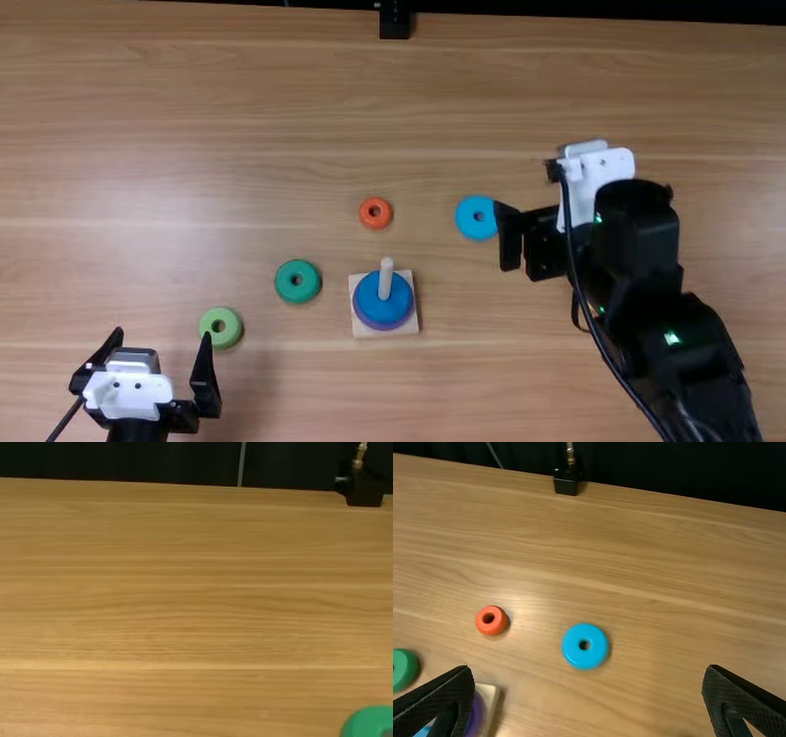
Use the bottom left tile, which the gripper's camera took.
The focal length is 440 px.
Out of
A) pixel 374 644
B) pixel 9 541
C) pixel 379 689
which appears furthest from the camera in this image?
pixel 9 541

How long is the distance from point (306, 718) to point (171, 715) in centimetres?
8.9

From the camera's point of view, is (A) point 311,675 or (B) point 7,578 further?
(B) point 7,578

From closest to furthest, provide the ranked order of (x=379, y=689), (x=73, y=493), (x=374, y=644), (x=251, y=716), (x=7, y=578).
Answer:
(x=251, y=716), (x=379, y=689), (x=374, y=644), (x=7, y=578), (x=73, y=493)

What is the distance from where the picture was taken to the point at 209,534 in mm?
485

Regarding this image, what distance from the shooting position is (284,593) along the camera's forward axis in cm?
40.0

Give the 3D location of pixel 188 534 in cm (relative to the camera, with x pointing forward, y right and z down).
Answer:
(48.4, -0.8, -6.0)

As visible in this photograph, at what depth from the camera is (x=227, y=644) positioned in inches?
13.21

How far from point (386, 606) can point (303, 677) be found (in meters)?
0.135

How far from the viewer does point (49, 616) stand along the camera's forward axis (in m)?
0.349

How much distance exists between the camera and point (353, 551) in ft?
1.560

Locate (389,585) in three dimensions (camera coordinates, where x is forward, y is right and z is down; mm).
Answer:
(425, 189, -4)

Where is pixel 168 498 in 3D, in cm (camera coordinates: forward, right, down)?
(56.1, -3.5, -11.4)

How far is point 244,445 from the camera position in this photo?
679 mm

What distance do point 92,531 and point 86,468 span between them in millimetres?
253

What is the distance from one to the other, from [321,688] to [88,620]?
0.185 m

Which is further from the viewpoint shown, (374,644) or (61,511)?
(61,511)

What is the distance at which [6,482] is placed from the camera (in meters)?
0.564

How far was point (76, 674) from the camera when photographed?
29.8 cm

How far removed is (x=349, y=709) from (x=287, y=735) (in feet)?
0.170

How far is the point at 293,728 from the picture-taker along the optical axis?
10.69 inches

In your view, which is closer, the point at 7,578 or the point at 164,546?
the point at 7,578

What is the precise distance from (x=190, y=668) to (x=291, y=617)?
10.9cm
